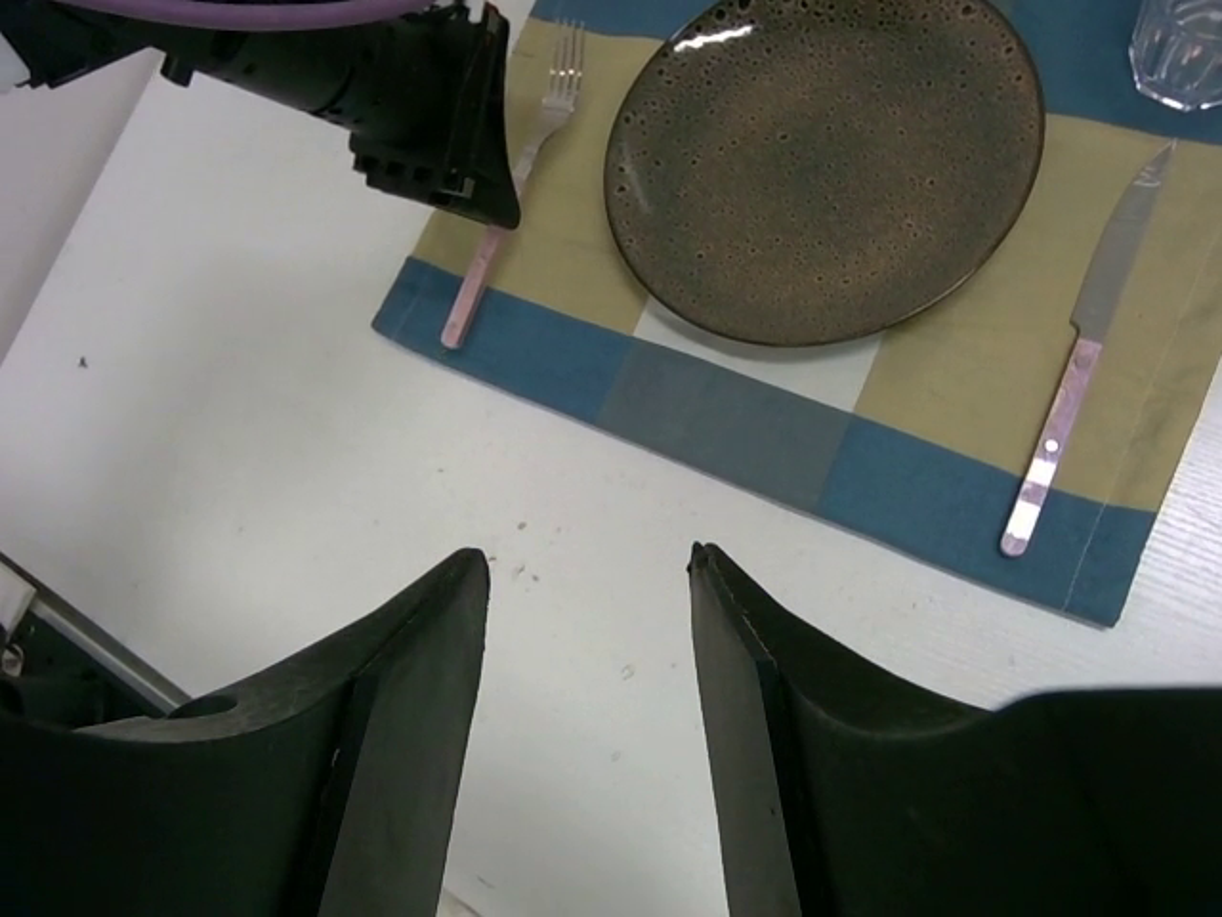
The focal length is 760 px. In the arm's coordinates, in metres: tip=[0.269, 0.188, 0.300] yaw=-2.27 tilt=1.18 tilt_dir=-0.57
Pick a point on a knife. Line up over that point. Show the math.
Knife: at (1117, 247)
Spot straight below the gripper: (774, 637)
Error right in the image ≈ 0.190 m
Error up in the image ≈ 0.186 m
Image right, in the arm's axes = (cos(yaw), sin(yaw)) = (cos(-2.27), sin(-2.27)) = (-0.644, -0.765)
Image up, in the arm's axes = (-sin(yaw), cos(yaw)) = (0.765, -0.644)
Move = error right × image right + error up × image up = 0.190 × (-0.644, -0.765) + 0.186 × (0.765, -0.644) = (0.020, -0.265) m
Target = tip + move = (0.269, 0.188) + (0.020, -0.265) = (0.289, -0.077) m
Distance to move = √(0.020² + (-0.265)²) = 0.266 m
Lined up to begin with (within 0.02 m)? 0.266 ≥ 0.02, so no
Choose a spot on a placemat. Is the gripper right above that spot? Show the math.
Placemat: at (898, 434)
Spot straight below the gripper: (774, 637)
Error right in the image ≈ 0.073 m
Error up in the image ≈ 0.099 m
Image right, in the arm's axes = (cos(yaw), sin(yaw)) = (cos(-2.27), sin(-2.27)) = (-0.644, -0.765)
Image up, in the arm's axes = (-sin(yaw), cos(yaw)) = (0.765, -0.644)
Move = error right × image right + error up × image up = 0.073 × (-0.644, -0.765) + 0.099 × (0.765, -0.644) = (0.029, -0.120) m
Target = tip + move = (0.269, 0.188) + (0.029, -0.120) = (0.298, 0.068) m
Distance to move = √(0.029² + (-0.120)²) = 0.123 m
Lined up (within 0.02 m)? 0.123 ≥ 0.02, so no
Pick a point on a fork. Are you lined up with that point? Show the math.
Fork: at (558, 106)
Spot straight below the gripper: (774, 637)
Error right in the image ≈ -0.116 m
Error up in the image ≈ 0.355 m
Image right, in the arm's axes = (cos(yaw), sin(yaw)) = (cos(-2.27), sin(-2.27)) = (-0.644, -0.765)
Image up, in the arm's axes = (-sin(yaw), cos(yaw)) = (0.765, -0.644)
Move = error right × image right + error up × image up = -0.116 × (-0.644, -0.765) + 0.355 × (0.765, -0.644) = (0.346, -0.140) m
Target = tip + move = (0.269, 0.188) + (0.346, -0.140) = (0.615, 0.048) m
Distance to move = √(0.346² + (-0.140)²) = 0.373 m
Lined up (within 0.02 m)? 0.373 ≥ 0.02, so no
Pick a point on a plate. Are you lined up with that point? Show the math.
Plate: at (821, 161)
Spot straight below the gripper: (774, 637)
Error right in the image ≈ 0.051 m
Error up in the image ≈ 0.266 m
Image right, in the arm's axes = (cos(yaw), sin(yaw)) = (cos(-2.27), sin(-2.27)) = (-0.644, -0.765)
Image up, in the arm's axes = (-sin(yaw), cos(yaw)) = (0.765, -0.644)
Move = error right × image right + error up × image up = 0.051 × (-0.644, -0.765) + 0.266 × (0.765, -0.644) = (0.171, -0.210) m
Target = tip + move = (0.269, 0.188) + (0.171, -0.210) = (0.440, -0.022) m
Distance to move = √(0.171² + (-0.210)²) = 0.271 m
Lined up (within 0.02 m)? 0.271 ≥ 0.02, so no
